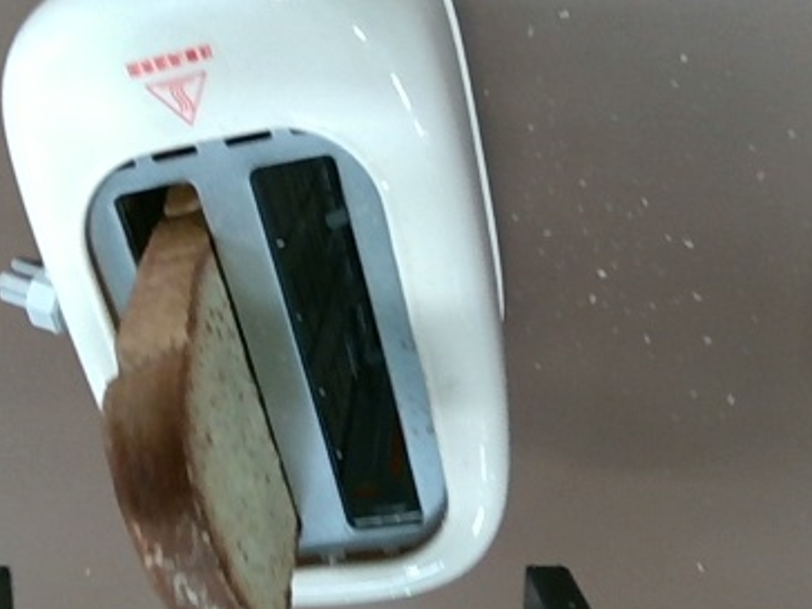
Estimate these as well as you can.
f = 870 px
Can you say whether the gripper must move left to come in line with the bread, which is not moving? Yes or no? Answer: Yes.
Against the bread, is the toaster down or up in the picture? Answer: up
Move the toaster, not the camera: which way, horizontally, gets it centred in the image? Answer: right
